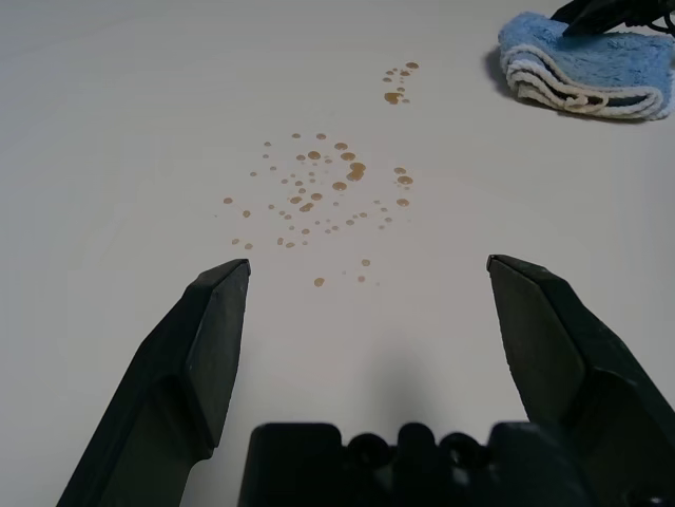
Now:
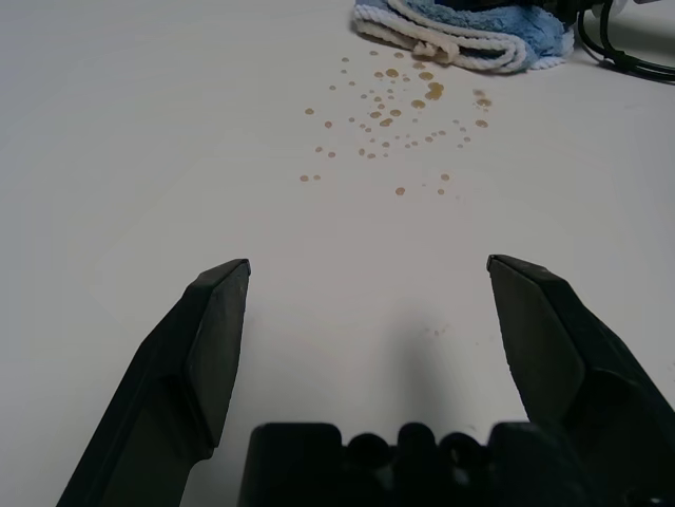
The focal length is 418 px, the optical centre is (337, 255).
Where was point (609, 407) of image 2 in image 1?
on the gripper
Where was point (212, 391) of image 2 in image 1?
on the gripper
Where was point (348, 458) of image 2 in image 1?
on the gripper
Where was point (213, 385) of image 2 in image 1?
on the gripper
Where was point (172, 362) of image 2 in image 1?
on the gripper
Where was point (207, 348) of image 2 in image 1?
on the gripper
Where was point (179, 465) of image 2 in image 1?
on the gripper
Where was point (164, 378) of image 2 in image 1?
on the gripper
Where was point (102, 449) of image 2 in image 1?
on the gripper
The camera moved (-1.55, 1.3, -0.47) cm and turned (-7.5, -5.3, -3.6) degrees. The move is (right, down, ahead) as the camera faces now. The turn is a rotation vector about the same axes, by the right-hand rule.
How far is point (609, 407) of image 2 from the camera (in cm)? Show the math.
Same point in image 1: it moves with the camera, so can't triangulate
Depth ≈ 7.7 cm
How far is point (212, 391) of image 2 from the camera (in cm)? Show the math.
Same point in image 1: it moves with the camera, so can't triangulate
Depth ≈ 9.0 cm
